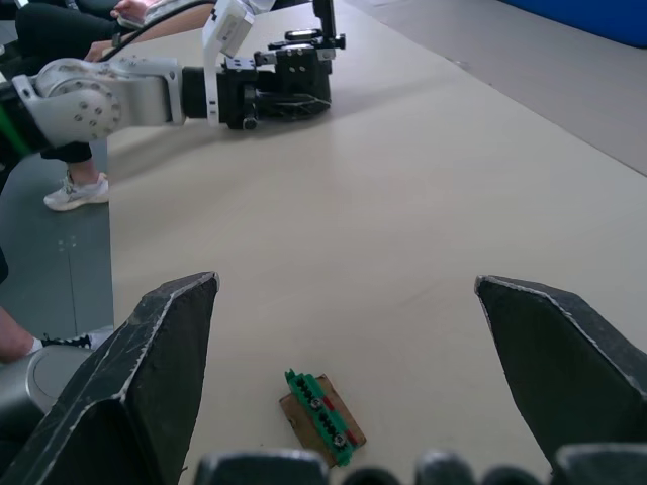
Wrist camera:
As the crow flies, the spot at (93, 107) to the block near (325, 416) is 0.330 metres.
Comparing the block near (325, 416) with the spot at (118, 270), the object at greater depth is the spot at (118, 270).
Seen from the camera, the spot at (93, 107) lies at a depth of 0.347 metres.
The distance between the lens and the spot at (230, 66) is 0.377 metres.
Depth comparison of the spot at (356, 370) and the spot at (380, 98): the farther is the spot at (380, 98).
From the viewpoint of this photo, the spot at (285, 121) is 0.417 metres away.
